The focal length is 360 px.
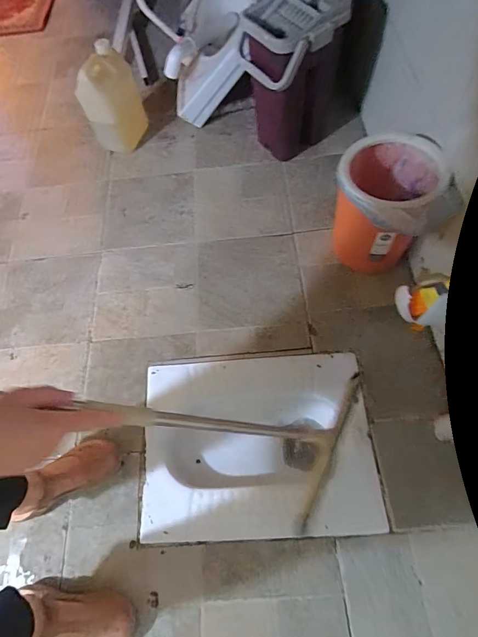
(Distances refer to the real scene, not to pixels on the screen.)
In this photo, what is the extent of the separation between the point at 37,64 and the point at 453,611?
2.179m

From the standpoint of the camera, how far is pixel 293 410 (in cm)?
92.0

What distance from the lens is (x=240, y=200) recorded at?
1.147 metres

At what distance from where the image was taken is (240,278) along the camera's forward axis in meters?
1.024

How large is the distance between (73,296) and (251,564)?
32.47 inches

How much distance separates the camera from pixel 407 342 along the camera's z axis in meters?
0.891

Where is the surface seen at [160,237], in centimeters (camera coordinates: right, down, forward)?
(-24.6, -25.5, 111.5)

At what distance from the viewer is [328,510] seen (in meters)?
0.753

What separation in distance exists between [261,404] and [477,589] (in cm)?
53.7

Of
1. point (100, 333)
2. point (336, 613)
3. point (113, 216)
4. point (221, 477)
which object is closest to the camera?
point (336, 613)

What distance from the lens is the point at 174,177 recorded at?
3.937ft

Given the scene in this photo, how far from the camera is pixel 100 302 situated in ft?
3.392

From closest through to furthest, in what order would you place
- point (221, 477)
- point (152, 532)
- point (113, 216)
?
point (152, 532), point (221, 477), point (113, 216)

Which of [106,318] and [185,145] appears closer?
[106,318]

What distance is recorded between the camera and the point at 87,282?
1072 millimetres

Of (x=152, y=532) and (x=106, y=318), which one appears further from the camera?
(x=106, y=318)

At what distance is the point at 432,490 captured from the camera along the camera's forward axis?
750 millimetres

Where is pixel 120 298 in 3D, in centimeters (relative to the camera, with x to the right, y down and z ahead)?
(-34.4, -5.8, 103.2)

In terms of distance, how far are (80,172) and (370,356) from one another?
110.6 centimetres

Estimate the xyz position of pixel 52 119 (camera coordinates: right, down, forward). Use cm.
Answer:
(-70.3, -74.8, 134.3)

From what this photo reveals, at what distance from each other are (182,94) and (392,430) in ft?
4.074

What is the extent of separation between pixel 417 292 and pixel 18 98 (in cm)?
162.2
